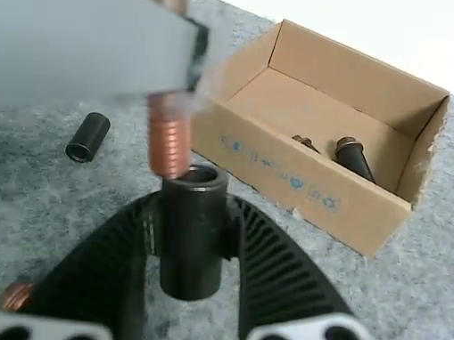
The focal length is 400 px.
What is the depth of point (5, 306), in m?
0.174
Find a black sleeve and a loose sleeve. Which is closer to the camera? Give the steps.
Black sleeve: at (191, 243), depth ≈ 11.0 cm
Loose sleeve: at (86, 138), depth ≈ 25.6 cm
Depths: 11.0 < 25.6
Closer: black sleeve
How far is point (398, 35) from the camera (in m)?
0.413
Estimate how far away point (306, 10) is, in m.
0.446
